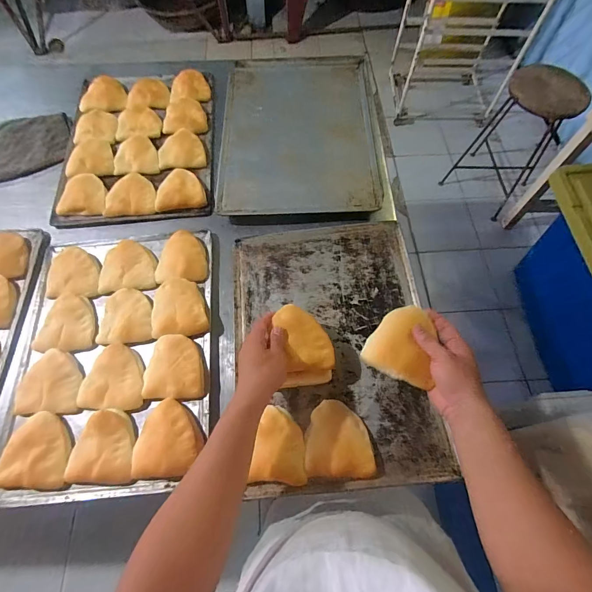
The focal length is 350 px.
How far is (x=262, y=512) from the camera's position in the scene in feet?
2.13

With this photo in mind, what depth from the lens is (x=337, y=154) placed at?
73.2 centimetres

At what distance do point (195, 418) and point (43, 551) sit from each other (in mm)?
1080

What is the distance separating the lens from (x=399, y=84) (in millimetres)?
2006

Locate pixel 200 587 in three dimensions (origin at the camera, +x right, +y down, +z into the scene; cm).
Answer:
(-8.8, 27.1, 32.2)

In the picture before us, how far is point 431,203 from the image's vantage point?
1908 millimetres

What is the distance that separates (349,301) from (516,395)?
1.17 metres

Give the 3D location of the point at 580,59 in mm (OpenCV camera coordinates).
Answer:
(1392, -1157, 1694)

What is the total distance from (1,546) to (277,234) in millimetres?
1363

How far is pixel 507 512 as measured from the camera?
367mm

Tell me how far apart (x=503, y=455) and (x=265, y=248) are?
1.612 feet

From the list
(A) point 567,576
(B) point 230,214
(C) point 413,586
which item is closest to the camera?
(C) point 413,586

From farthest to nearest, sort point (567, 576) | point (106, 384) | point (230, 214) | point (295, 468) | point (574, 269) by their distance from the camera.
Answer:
1. point (574, 269)
2. point (230, 214)
3. point (106, 384)
4. point (295, 468)
5. point (567, 576)

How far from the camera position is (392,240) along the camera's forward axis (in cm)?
66.7

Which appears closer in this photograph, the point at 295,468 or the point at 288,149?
the point at 295,468

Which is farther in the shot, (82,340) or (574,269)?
(574,269)

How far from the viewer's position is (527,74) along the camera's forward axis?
1.25 m

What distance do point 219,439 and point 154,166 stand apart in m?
0.61

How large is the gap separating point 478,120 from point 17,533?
2.67 metres

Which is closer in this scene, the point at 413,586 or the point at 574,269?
the point at 413,586

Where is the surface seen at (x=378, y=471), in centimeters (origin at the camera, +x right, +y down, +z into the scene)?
(11.7, 25.0, 49.5)

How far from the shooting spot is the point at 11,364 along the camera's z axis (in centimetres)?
59.6

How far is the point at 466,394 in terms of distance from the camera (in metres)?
0.42
